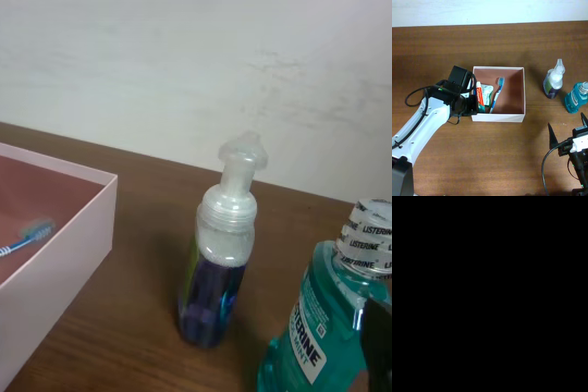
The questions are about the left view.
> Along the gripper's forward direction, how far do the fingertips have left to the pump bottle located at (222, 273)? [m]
0.138 m.
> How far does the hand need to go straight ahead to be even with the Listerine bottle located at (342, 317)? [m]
0.065 m.
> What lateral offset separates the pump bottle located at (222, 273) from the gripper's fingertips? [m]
Right: 0.041 m.
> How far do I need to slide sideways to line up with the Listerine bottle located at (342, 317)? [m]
Right: 0.090 m.
